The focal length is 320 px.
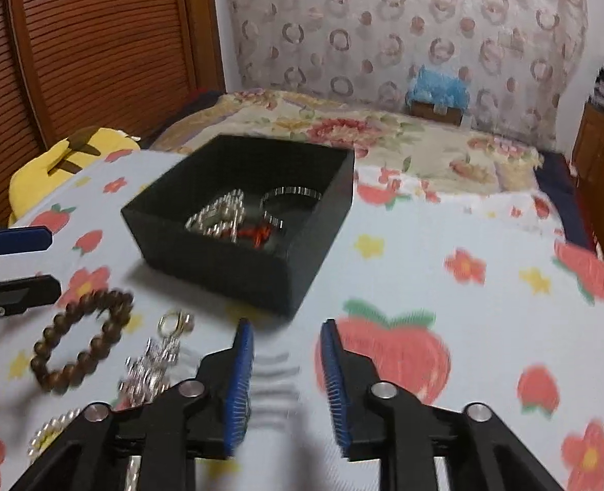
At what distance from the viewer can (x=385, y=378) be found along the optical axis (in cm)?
15.9

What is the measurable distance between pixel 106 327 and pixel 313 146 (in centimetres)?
20.4

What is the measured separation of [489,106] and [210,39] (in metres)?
1.88

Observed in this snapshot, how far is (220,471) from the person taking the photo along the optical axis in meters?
0.12

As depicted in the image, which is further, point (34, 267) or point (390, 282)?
point (34, 267)

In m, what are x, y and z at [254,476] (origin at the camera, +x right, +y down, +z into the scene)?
(-0.022, 0.111, 0.122)

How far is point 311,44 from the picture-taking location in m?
1.77

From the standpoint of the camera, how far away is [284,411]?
0.15 m

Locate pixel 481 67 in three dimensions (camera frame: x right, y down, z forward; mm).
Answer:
(1084, -1063, 1450)

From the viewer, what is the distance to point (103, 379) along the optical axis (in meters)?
0.16

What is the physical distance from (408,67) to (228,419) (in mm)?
2075

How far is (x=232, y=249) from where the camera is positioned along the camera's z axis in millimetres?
165

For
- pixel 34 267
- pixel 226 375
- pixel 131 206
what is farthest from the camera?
pixel 34 267

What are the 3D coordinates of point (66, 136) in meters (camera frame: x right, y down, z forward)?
(-0.706, -0.335, 0.719)

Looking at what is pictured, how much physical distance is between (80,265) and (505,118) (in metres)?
2.12

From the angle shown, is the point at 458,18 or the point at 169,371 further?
the point at 458,18

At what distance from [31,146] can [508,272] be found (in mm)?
1096

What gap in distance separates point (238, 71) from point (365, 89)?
950 millimetres

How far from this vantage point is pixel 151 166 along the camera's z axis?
364 mm

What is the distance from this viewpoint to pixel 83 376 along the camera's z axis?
0.514ft

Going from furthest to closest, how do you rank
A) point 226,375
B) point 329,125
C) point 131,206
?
1. point 329,125
2. point 131,206
3. point 226,375

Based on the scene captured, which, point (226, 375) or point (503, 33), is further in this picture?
point (503, 33)

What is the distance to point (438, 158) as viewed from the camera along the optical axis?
95.5 centimetres
